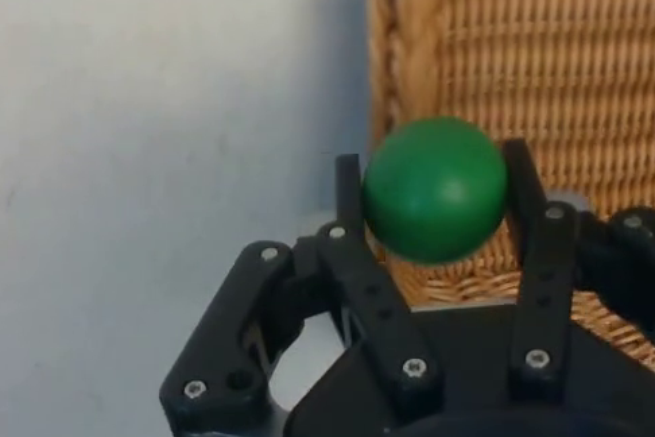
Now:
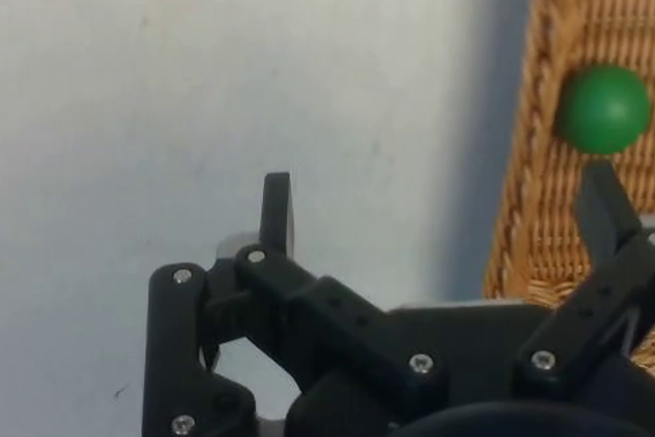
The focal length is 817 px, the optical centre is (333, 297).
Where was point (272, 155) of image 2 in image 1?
[96, 173]
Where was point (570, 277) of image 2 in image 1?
[472, 272]
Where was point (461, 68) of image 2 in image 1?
[302, 48]
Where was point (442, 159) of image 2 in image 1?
[300, 156]
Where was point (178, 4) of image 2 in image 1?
out of view
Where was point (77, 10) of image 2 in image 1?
out of view
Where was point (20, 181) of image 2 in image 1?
out of view
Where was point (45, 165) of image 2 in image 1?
out of view
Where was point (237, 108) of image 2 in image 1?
[40, 123]
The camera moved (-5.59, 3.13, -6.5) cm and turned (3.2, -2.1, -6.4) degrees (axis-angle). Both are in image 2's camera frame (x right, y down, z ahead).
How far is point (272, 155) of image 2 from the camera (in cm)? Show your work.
In image 1: (96, 173)
Lens distortion: small
Corrected for the turn = (96, 173) rotated by (-3.2, 2.1, 6.4) degrees = (142, 197)
Disparity in x = 142 - 272 = -130 px
Pixels from centre = 142 - 333 = -191 px
Depth = (focal length · move right - pixels from centre · move ahead) / disparity = (817 · (-5.59) - (-191) · (-6.5)) / (-130) = (-4567.03 - 1241.5) / (-130) = -5808.53 / (-130) = 44.7 cm
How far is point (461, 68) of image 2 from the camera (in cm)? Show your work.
In image 1: (302, 48)
Lens distortion: small
Corrected for the turn = (302, 48) rotated by (-3.2, 2.1, 6.4) degrees = (357, 97)
Disparity in x = 357 - 461 = -104 px
Pixels from centre = 357 - 333 = 24 px
Depth = (focal length · move right - pixels from centre · move ahead) / disparity = (817 · (-5.59) - 24 · (-6.5)) / (-104) = (-4567.03 - (-156)) / (-104) = -4411.03 / (-104) = 42.4 cm
